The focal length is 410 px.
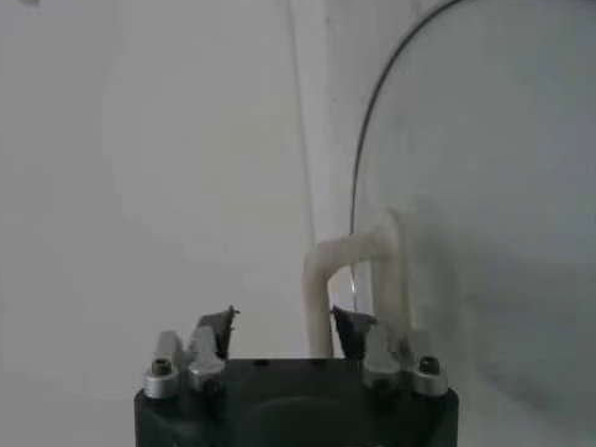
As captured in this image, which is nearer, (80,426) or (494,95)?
(494,95)

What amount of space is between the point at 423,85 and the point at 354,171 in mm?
124

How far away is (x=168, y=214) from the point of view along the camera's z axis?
46.9 cm

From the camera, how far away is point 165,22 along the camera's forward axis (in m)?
0.479

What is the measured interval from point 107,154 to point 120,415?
11.87 inches

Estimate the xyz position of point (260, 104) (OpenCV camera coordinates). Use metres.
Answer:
(-0.047, -0.146, 0.498)

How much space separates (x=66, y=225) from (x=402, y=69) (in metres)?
0.396

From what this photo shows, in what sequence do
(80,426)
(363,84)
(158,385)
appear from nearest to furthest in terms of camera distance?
(158,385)
(363,84)
(80,426)

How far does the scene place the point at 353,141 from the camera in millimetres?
335

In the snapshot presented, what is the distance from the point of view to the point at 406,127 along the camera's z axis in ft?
0.792

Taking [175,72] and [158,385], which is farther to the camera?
[175,72]

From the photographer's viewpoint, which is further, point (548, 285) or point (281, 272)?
point (281, 272)

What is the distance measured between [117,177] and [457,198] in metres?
0.389

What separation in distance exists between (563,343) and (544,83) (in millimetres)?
89

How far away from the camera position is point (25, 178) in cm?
43.7

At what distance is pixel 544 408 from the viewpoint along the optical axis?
6.23 inches

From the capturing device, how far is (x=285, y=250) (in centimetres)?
49.6

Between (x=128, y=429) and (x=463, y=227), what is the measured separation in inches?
17.34

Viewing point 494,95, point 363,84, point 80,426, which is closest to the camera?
point 494,95

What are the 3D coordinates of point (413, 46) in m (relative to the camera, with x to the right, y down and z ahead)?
(0.062, -0.096, 0.225)

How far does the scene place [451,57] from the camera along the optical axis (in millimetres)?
193

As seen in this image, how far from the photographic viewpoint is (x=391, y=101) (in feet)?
0.847

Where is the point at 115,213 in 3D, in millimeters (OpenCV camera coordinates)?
(-214, -12, 456)
